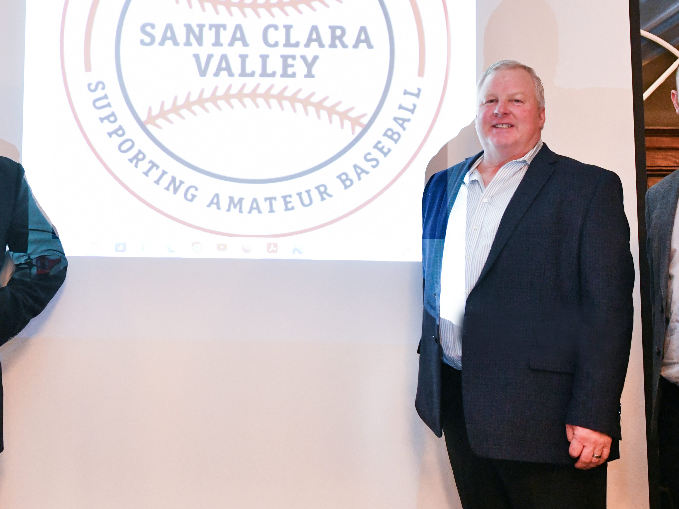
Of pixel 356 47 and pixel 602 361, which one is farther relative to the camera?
pixel 356 47

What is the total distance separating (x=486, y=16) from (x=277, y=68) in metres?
0.66

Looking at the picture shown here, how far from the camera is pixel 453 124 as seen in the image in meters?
2.31

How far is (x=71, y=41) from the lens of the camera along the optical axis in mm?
2138

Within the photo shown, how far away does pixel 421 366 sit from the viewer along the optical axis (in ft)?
7.04

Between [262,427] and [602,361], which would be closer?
[602,361]

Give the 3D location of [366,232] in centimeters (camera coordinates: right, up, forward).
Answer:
(8, 7, 226)

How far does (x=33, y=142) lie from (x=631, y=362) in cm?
189

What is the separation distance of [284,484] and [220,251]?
0.71m

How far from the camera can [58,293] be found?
213 cm

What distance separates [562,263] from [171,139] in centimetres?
114

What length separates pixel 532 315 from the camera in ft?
6.34

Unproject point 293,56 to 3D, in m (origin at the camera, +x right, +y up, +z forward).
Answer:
(-0.14, 0.61, 2.24)

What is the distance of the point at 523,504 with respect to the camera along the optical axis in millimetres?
1976

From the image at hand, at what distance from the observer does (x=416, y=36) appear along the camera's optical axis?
229cm

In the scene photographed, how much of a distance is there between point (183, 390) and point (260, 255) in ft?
1.50

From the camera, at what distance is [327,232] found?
225 centimetres

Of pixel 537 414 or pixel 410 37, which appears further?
pixel 410 37

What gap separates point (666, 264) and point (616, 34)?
0.72 metres

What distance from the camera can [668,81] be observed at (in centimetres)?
327

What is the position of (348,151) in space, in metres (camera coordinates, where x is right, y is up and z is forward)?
(0.02, 0.31, 2.26)
